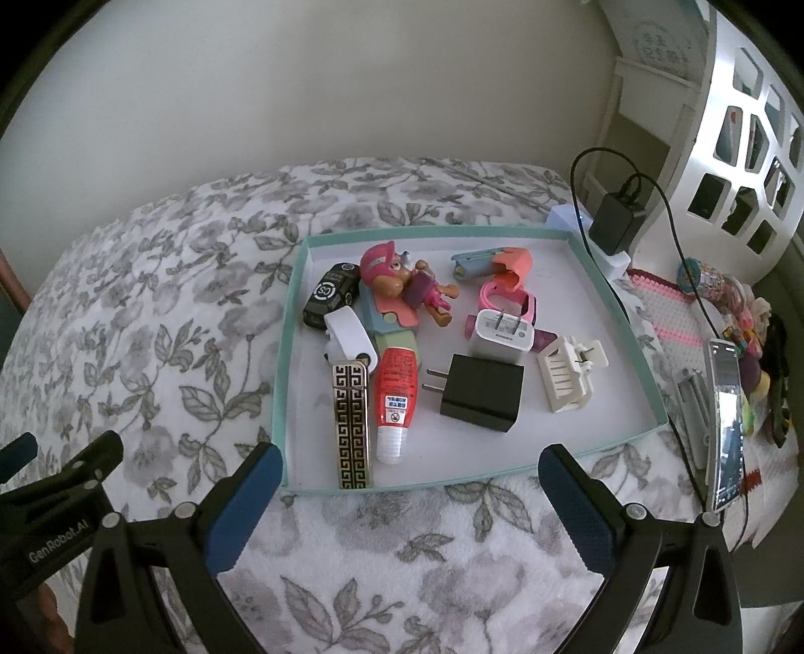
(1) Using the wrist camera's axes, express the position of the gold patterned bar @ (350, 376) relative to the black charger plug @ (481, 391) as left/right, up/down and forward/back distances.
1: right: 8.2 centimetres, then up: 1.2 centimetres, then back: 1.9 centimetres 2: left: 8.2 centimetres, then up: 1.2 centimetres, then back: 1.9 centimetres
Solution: 2
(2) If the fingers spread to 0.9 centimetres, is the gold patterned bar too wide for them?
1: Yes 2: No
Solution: 1
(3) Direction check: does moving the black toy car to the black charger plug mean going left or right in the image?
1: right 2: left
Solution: 1
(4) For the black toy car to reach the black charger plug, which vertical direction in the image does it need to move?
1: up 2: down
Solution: 2
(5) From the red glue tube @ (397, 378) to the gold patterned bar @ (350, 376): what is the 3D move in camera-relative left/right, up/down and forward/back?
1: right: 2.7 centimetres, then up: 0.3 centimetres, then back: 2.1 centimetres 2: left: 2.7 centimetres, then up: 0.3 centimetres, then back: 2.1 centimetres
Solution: 2
